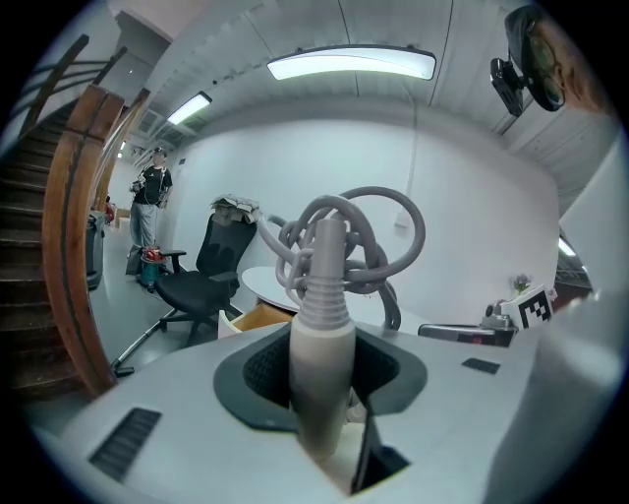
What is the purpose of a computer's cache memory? Cache memory stores frequently used data close to the processor so that it can be accessed more quickly.
The handle located at x=321, y=364 to the point at x=282, y=298, how far? (in m) Roughly 0.554 metres.
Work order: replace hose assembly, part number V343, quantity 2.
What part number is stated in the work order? The part number is V343.
How far away from the viewer does the point at x=282, y=298 sit? (in m) Roughly 0.586 metres.
At what distance from the camera does the handle located at x=321, y=364 appear? (in m) Roughly 0.067 metres.
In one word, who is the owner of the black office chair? Unknown
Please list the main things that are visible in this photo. The photo shows a staircase, a standing person, a black office chair with folded cloth on it, a grey coiled hose, ceiling lights, an open drawer and a black-and-white patterned marker.
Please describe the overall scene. This is a wide-angle, fisheye view of an indoor room with white walls and bright ceiling lights. A pale tapered object and a looped grey hose occupy the centre, with a black office chair behind them. A staircase stands on the left, and a person is standing in the background near it.
